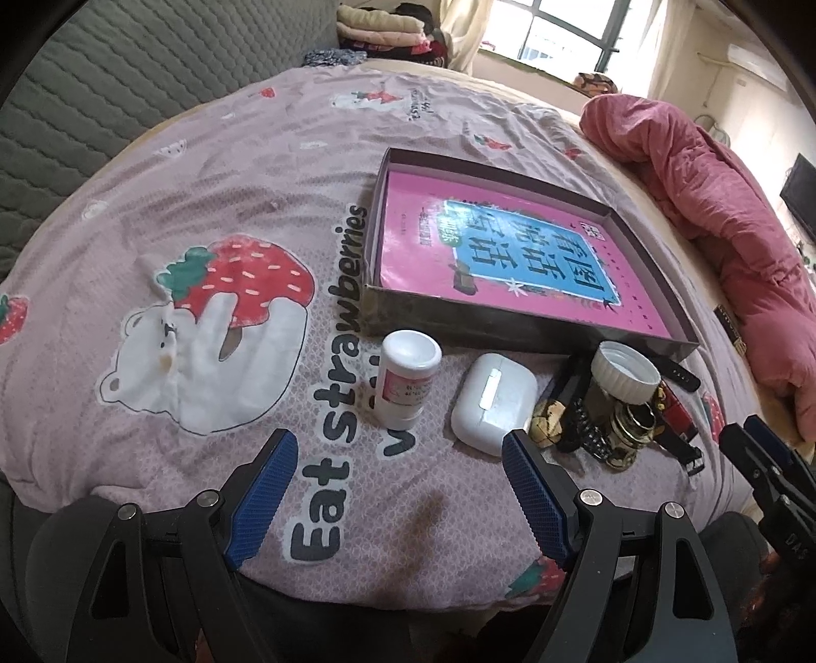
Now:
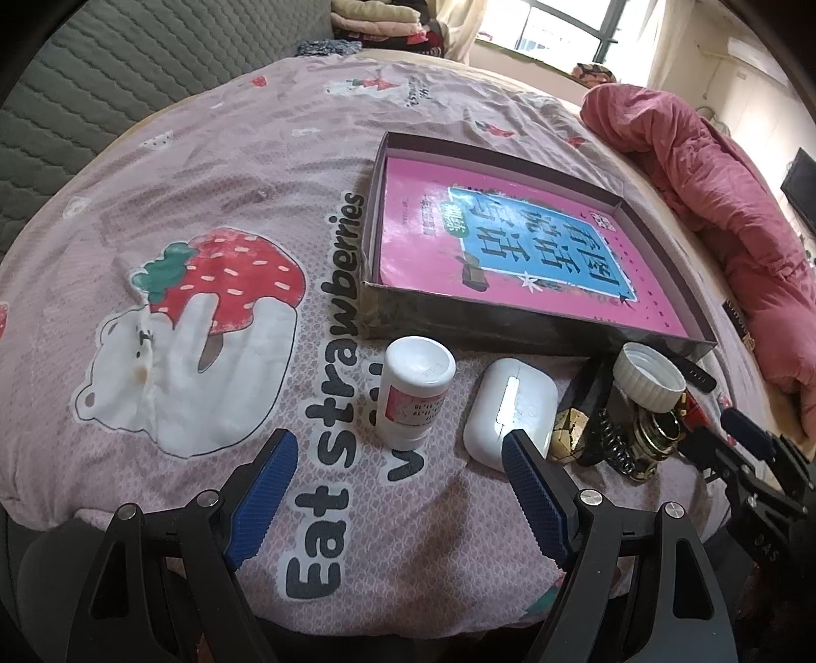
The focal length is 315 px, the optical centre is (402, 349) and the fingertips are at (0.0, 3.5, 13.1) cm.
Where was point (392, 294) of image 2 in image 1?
[390, 296]
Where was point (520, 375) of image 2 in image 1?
[503, 367]
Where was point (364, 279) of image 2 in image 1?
[366, 283]
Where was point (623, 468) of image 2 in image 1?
[599, 454]
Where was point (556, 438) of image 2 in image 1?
[535, 424]
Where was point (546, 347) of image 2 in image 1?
[528, 344]
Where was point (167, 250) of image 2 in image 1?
[187, 253]
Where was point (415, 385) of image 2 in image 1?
[407, 368]
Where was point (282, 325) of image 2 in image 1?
[294, 321]
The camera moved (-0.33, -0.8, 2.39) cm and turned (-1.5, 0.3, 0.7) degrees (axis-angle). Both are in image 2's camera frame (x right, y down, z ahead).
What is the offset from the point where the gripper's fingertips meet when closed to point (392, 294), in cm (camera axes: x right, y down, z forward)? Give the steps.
In image 1: (390, 296)
Lens distortion: small
Corrected for the turn = (390, 296) rotated by (1.5, -0.3, -0.7) degrees = (388, 288)
Parallax in y = 288 - 294 = -6 px, too small to triangulate
Estimated depth ≈ 14.0 cm
Right of the camera = (x - centre x) · depth / focal length = (392 - 402) · 14.0 / 315 = -0.4 cm
Down from the camera = (y - centre y) · depth / focal length = (294 - 349) · 14.0 / 315 = -2.4 cm
Offset = (right, down, depth) - fingertips = (-0.4, -2.4, 14.0) - (0.0, 3.5, 13.1) = (-0.4, -5.9, 0.9) cm
Between the fingers? no
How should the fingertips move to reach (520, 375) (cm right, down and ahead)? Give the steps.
In image 1: (503, 367)
Lens distortion: too large to triangulate
Estimated depth ≈ 15.4 cm
Right of the camera ≈ 6.1 cm
Down from the camera ≈ 1.3 cm
Offset = (right, down, depth) - fingertips = (6.1, 1.3, 15.4) - (0.0, 3.5, 13.1) = (6.1, -2.2, 2.3) cm
Between the fingers? no
